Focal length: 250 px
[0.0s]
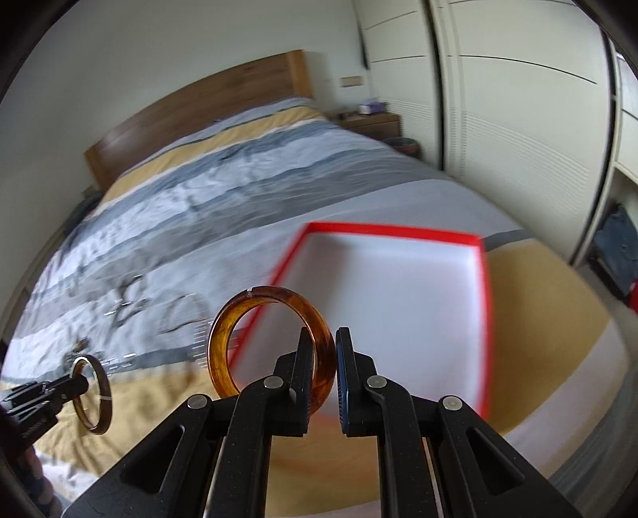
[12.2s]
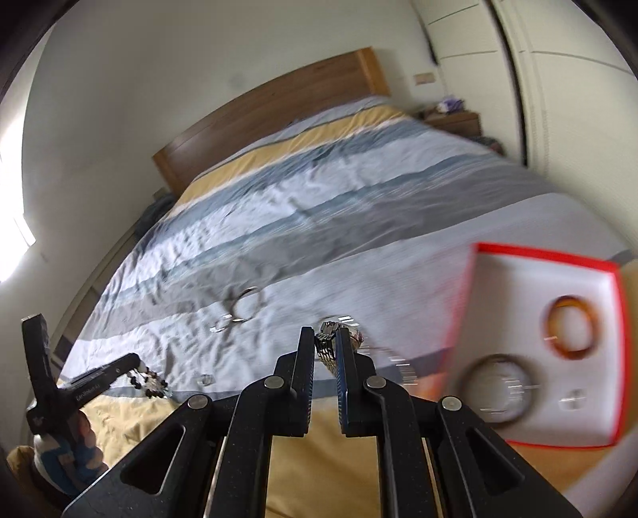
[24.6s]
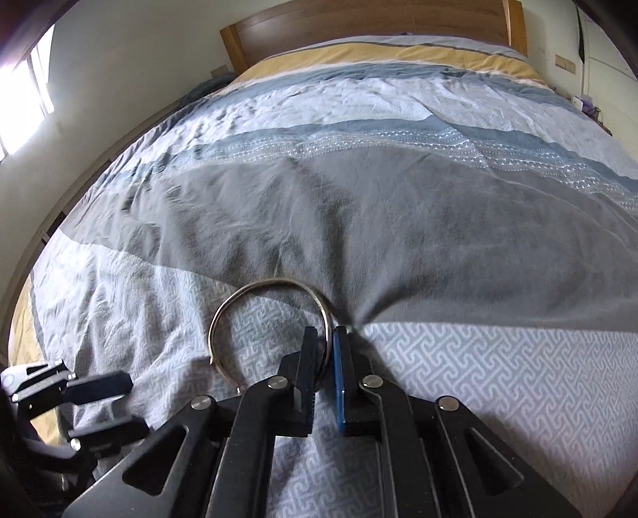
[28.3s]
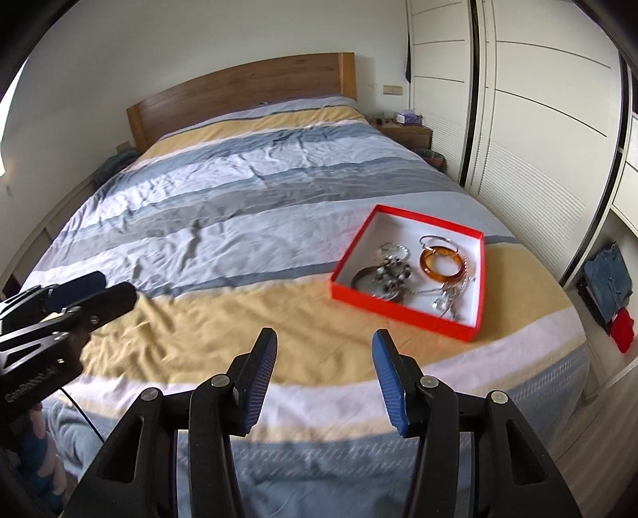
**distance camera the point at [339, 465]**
Roughly 18.6 centimeters.

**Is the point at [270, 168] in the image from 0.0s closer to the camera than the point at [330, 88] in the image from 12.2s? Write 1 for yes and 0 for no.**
1

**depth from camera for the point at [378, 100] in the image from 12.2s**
Roughly 118.8 centimeters.

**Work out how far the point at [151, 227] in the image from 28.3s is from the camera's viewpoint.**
Roughly 54.0 centimeters.

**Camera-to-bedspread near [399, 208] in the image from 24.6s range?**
Roughly 14.3 centimeters.

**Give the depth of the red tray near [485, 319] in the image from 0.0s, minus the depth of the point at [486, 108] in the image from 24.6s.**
-7.2 centimeters.

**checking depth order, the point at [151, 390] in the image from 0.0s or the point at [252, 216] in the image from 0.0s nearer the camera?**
The point at [151, 390] in the image from 0.0s.

